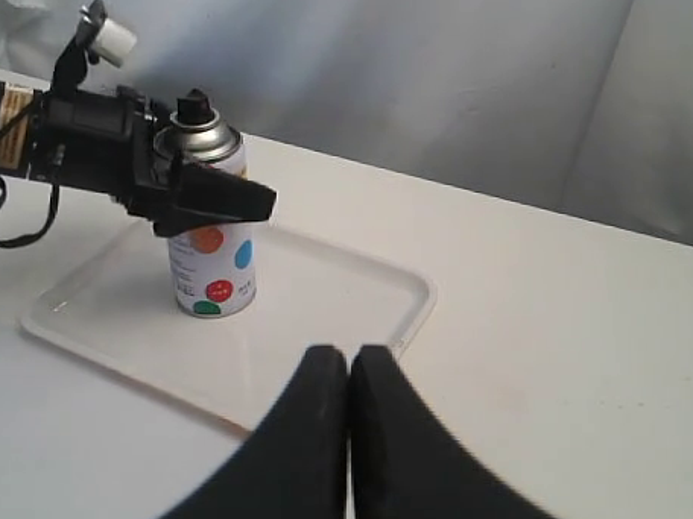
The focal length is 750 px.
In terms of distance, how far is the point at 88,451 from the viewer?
1.476ft

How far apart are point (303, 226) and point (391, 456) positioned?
57.0cm

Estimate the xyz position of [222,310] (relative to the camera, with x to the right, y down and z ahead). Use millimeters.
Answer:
(-90, 37, 542)

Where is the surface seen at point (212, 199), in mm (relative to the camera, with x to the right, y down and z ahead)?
(-81, -36, 448)

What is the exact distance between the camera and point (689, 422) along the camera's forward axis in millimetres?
490

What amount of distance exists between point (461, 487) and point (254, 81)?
2.981 feet

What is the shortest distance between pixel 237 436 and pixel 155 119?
0.200 metres

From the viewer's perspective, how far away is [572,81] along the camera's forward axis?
796 millimetres

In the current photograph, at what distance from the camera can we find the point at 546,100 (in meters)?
0.817

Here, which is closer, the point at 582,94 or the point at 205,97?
the point at 205,97

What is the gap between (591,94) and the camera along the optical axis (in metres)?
0.798

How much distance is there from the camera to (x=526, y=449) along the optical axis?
0.466 meters

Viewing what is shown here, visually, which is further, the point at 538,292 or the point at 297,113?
the point at 297,113

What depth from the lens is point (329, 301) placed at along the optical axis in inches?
22.36

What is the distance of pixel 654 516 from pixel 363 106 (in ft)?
1.957

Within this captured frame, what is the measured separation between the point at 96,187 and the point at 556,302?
1.144 ft

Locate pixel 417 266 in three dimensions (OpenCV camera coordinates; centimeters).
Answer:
(5.8, 0.5, 61.1)

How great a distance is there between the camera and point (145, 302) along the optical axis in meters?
0.558

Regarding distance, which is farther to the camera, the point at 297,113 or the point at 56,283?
the point at 297,113

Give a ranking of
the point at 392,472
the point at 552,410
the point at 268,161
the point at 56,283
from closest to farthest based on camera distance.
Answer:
the point at 392,472, the point at 552,410, the point at 56,283, the point at 268,161

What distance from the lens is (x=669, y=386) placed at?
1.692ft

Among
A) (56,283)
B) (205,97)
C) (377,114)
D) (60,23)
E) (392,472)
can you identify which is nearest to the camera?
(392,472)

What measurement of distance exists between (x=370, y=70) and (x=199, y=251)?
45.5 centimetres
